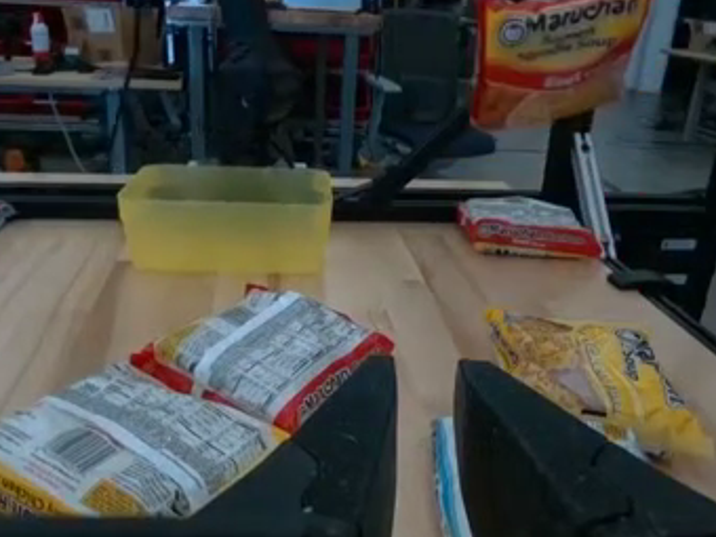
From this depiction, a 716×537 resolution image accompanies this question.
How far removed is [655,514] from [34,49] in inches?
131.70

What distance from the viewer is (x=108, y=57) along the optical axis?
293.6cm

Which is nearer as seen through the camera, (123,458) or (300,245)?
(123,458)

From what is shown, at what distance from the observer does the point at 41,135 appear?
9.368 ft

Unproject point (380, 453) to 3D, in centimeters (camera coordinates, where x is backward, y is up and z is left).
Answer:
(-7.2, -2.0, -0.2)

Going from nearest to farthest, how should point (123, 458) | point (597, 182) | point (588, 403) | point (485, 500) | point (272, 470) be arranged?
point (272, 470), point (485, 500), point (123, 458), point (588, 403), point (597, 182)

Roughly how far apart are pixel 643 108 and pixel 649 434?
14.240ft

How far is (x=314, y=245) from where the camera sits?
1.996 ft

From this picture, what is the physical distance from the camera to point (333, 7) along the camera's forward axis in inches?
102.31

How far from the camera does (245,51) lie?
27.04 inches

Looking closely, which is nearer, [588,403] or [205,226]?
[588,403]

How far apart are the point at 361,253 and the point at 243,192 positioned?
0.429ft

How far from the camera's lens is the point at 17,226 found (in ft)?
2.285

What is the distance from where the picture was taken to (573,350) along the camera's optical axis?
1.403 feet

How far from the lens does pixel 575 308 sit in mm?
586

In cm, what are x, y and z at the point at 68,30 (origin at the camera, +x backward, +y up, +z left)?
(-301.1, 104.4, 126.9)

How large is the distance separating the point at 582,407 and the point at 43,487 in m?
0.286

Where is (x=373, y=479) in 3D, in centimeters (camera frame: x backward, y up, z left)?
(-6.7, -2.1, -0.2)

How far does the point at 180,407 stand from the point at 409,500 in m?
0.131

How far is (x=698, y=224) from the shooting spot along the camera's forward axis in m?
0.840

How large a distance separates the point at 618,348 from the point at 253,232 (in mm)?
313

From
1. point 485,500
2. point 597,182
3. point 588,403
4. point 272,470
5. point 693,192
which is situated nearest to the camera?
point 272,470

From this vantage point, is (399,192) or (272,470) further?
(399,192)
